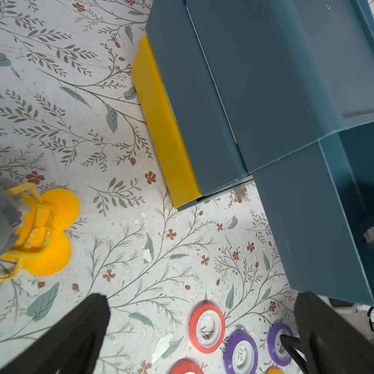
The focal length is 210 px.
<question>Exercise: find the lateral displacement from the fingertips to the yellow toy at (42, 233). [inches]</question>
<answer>Left: 6.4 inches.</answer>
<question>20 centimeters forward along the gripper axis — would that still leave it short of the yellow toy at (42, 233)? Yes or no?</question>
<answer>No.</answer>
